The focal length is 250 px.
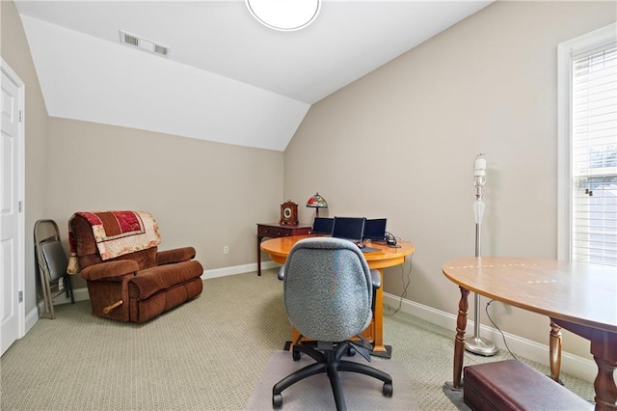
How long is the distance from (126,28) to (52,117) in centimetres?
144

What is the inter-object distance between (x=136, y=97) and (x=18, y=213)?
1.63m

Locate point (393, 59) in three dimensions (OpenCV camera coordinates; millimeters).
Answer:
(895, -1532, 2674)

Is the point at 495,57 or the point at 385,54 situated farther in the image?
the point at 385,54

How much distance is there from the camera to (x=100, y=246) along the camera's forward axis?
2.46 metres

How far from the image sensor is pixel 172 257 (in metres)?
3.03

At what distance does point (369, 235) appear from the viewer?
2.53 m

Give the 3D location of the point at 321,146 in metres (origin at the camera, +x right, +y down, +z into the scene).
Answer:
(0.19, -0.86, 3.71)

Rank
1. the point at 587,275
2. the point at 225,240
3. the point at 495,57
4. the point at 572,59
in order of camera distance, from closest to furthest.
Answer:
the point at 587,275 < the point at 572,59 < the point at 495,57 < the point at 225,240

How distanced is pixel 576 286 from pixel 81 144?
169 inches

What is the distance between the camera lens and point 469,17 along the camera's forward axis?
6.93ft

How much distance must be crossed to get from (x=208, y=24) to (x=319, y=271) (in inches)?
88.6

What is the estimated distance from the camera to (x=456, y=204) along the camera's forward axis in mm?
2189

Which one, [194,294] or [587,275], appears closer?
[587,275]

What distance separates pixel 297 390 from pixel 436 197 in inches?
74.2

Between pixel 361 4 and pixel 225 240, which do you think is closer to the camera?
pixel 361 4

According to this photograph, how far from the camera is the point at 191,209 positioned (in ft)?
12.0

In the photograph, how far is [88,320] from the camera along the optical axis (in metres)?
2.38

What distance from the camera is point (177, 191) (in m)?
3.54

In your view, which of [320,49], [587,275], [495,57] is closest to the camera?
[587,275]

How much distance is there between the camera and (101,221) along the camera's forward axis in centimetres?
255

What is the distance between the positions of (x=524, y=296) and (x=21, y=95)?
3567 millimetres

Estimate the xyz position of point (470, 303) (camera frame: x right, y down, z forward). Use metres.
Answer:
(1.32, 0.80, 2.07)
